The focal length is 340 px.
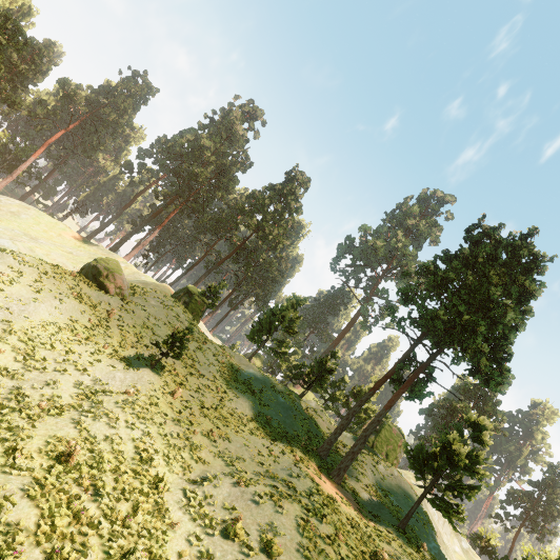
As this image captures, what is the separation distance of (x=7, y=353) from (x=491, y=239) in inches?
1317

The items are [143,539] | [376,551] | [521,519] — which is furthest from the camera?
[521,519]

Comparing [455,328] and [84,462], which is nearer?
[84,462]

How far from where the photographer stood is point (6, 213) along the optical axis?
47.5m

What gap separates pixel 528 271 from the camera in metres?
25.5

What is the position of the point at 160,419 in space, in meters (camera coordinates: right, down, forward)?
(-6.25, 7.26, 17.14)

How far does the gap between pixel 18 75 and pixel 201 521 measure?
68187mm

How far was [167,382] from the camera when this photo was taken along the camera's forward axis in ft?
67.8

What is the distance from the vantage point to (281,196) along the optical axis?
60.0m

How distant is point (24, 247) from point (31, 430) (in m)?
32.9

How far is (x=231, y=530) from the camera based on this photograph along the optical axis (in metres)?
11.8

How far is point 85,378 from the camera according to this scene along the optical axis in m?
17.5

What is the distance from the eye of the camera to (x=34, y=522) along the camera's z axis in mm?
8889

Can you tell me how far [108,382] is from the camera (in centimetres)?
1806

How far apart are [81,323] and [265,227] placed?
3534 cm

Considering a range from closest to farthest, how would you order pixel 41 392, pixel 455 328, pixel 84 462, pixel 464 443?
pixel 84 462
pixel 41 392
pixel 464 443
pixel 455 328

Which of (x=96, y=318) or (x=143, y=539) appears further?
(x=96, y=318)

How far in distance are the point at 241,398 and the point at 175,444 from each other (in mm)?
9183

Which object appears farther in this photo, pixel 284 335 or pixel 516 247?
pixel 284 335

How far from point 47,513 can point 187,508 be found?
4.96m

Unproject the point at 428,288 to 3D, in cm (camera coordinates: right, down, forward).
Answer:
(1258, 79, 2916)

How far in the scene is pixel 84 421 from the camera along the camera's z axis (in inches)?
563

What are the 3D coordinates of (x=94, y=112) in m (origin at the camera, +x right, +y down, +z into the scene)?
(-35.62, -32.02, 63.57)
